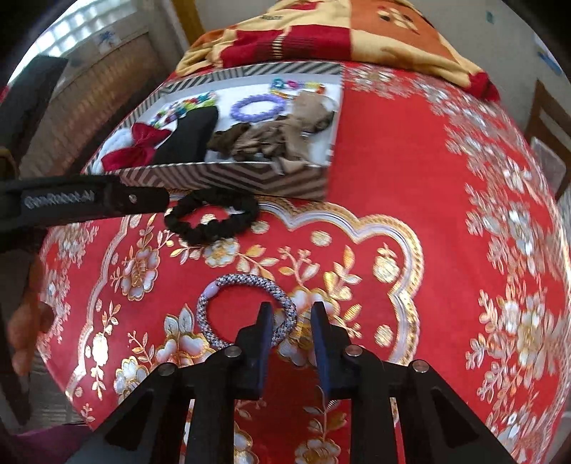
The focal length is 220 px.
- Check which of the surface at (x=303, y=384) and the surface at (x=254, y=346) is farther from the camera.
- The surface at (x=303, y=384).
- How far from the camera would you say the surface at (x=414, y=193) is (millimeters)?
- Approximately 154 mm.
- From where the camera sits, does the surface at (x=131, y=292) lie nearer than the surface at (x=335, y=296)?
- No.
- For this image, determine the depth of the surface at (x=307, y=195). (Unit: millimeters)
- Approximately 153 mm.
